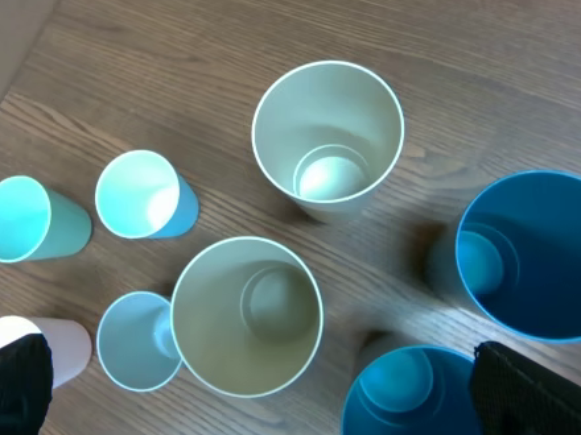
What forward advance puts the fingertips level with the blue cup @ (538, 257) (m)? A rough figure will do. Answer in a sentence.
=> Only counting the approach direction, the blue cup @ (538, 257) is forward of the fingertip plane by 0.19 m.
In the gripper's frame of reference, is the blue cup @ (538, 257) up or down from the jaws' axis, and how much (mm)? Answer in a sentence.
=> For the arm to point straight at the blue cup @ (538, 257), its up/down shift in the gripper's frame is 95 mm down.
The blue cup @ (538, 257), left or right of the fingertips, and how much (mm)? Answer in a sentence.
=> Compared with the fingertips, the blue cup @ (538, 257) sits off to the side by 194 mm right.
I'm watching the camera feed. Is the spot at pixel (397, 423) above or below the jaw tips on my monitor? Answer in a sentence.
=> In the photo, the spot at pixel (397, 423) is below the jaw tips.
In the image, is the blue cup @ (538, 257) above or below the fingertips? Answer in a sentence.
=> In the image, the blue cup @ (538, 257) is above the fingertips.
